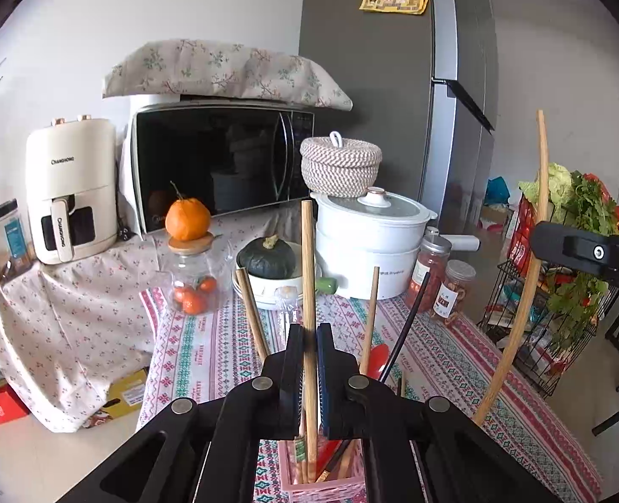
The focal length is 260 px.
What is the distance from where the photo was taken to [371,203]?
0.50 metres

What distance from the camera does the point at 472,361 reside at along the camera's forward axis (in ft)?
1.18

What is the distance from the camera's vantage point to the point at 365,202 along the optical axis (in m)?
0.51

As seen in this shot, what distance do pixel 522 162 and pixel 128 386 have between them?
143.42 inches

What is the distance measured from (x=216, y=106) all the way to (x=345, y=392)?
22.06 inches

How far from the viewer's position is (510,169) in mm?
2296

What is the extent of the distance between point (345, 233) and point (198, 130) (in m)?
0.36

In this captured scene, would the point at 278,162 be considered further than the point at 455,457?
Yes

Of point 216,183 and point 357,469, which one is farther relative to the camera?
point 216,183

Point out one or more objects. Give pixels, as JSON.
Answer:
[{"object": "pink basket", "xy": [319, 490]}]

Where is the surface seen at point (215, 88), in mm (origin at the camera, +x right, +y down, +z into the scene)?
(-186, -326, 421)

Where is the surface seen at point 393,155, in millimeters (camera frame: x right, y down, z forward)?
(246, -287, 710)

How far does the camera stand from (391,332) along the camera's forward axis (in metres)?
0.43

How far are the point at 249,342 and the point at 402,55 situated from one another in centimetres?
83.0

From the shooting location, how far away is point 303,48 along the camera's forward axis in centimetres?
80.8

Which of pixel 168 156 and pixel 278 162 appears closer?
pixel 168 156

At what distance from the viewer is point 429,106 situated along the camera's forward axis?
57.8cm

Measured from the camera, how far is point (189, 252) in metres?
0.41
